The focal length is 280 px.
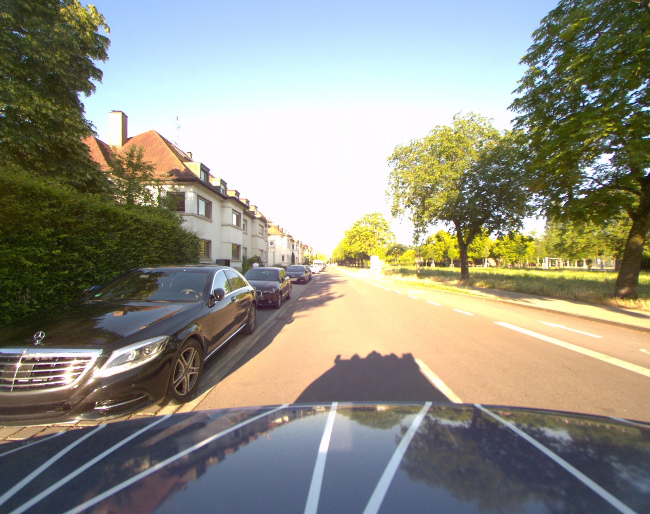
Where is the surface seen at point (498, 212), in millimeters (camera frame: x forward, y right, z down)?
(16126, 10372, -2620)

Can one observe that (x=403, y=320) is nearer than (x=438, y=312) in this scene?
Yes

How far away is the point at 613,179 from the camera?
9.83 m

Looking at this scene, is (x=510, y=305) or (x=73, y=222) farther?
(x=510, y=305)

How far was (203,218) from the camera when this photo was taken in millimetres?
20188

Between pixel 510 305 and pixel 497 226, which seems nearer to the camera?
pixel 510 305

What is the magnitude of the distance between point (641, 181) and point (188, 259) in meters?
15.7

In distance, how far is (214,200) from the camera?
22.4 metres

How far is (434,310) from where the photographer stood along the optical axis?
9.22m

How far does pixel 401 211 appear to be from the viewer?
17.2 m

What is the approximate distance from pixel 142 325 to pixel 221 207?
22.0 metres

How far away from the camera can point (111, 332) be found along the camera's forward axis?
307 cm

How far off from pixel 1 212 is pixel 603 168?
59.7ft

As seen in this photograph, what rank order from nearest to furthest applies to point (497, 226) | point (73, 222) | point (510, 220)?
point (73, 222)
point (510, 220)
point (497, 226)

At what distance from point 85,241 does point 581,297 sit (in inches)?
595

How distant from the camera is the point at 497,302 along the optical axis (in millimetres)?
9801

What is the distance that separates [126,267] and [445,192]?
52.0 ft

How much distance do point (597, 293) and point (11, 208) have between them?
55.3 feet

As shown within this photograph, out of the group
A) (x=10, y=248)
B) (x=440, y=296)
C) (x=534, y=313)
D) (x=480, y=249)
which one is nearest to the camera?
(x=10, y=248)

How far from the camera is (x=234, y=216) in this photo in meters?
27.0

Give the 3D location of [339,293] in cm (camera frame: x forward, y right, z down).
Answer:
(1535, 83, 201)

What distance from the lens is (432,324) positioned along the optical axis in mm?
7199

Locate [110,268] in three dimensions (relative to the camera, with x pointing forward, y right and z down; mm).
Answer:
(7563, -5656, 317)
